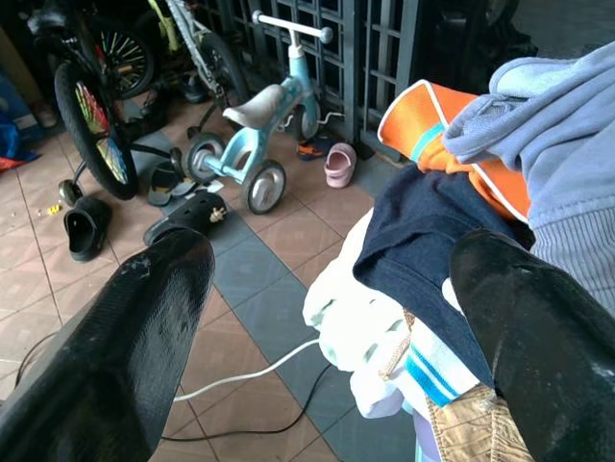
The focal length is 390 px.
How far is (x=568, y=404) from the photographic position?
0.198 ft

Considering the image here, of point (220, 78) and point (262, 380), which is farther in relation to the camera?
point (220, 78)

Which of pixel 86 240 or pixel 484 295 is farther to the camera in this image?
pixel 86 240

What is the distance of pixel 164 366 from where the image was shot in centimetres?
7.3

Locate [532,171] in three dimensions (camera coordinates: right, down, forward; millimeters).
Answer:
(123, -32, 214)

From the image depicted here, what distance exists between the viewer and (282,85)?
4.154 ft

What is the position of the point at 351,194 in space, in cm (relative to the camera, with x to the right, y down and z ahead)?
(13.4, -11.3, 127.0)

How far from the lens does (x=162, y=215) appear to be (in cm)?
130.9

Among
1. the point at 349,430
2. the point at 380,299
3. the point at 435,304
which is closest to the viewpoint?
the point at 435,304

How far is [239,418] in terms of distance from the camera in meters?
0.860

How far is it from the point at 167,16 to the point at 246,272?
51.08 inches

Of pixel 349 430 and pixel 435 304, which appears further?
pixel 349 430

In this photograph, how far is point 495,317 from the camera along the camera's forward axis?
0.263 ft

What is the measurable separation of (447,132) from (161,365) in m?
0.238

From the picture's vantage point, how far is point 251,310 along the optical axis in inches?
40.30

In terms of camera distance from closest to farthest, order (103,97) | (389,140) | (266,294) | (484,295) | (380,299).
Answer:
1. (484,295)
2. (380,299)
3. (389,140)
4. (266,294)
5. (103,97)

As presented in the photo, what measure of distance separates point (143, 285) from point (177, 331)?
0.047ft

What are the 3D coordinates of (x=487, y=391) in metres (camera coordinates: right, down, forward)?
(0.101, 0.091, 0.221)

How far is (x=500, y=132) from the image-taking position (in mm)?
234

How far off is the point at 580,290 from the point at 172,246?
0.078 meters

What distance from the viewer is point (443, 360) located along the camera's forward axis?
0.776ft

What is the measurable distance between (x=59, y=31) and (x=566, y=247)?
149.7 cm

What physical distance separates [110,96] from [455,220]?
140.5 centimetres
